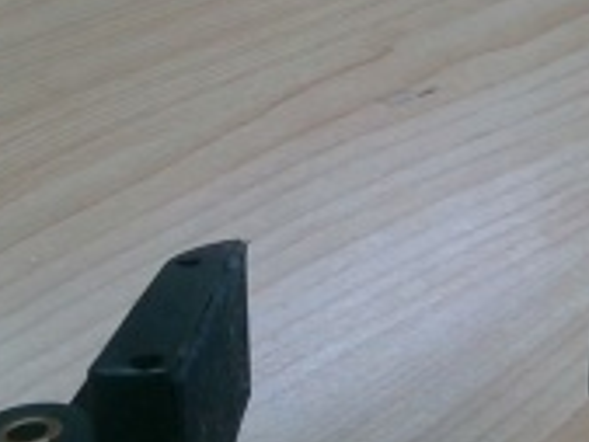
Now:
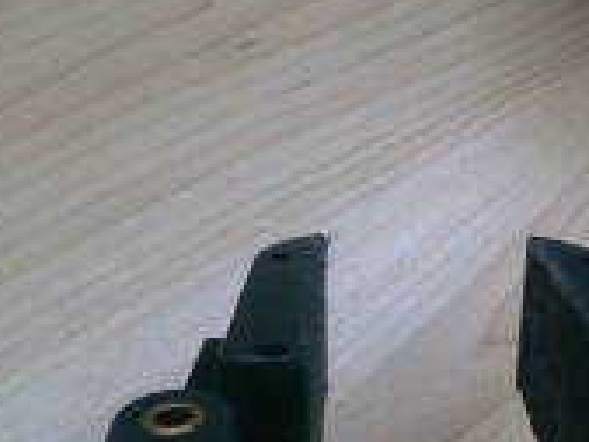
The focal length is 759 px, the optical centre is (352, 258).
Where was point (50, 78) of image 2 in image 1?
[252, 114]
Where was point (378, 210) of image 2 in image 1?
[562, 261]
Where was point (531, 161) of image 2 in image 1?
out of view
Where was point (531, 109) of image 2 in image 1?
out of view
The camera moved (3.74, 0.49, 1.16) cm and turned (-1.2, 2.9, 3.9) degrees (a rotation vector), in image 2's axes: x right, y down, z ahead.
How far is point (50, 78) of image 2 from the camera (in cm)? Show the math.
In image 1: (252, 114)
Lens distortion: small
With the camera's turn undone = (252, 114) rotated by (1.2, -2.9, -3.9) degrees = (202, 105)
Disparity in x = 202 - 50 = 152 px
Pixels from centre = 202 - 352 = -150 px
Depth = (focal length * move right - pixels from centre * move ahead) / disparity = (759 * 3.74 - (-150) * 1.16) / 152 = (2838.66 - (-174)) / 152 = 3012.66 / 152 = 19.8 cm
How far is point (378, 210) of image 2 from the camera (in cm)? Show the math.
In image 1: (562, 261)
Lens distortion: small
With the camera's turn undone = (562, 261) rotated by (1.2, -2.9, -3.9) degrees = (520, 232)
Disparity in x = 520 - 378 = 142 px
Pixels from centre = 520 - 352 = 168 px
Depth = (focal length * move right - pixels from centre * move ahead) / disparity = (759 * 3.74 - 168 * 1.16) / 142 = (2838.66 - 194.88) / 142 = 2643.78 / 142 = 18.6 cm
